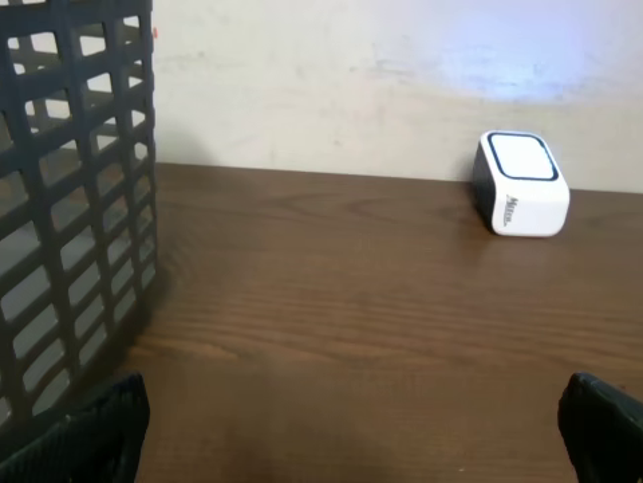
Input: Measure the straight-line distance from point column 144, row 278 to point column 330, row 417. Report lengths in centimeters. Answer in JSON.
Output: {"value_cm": 16.6}
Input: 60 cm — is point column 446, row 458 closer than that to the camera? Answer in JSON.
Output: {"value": true}
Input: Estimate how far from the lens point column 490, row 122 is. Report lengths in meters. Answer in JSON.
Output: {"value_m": 0.573}
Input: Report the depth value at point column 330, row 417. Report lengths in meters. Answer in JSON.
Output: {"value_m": 0.282}
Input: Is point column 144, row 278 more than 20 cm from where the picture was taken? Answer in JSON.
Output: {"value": true}
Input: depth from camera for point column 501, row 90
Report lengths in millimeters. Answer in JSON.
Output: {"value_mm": 550}
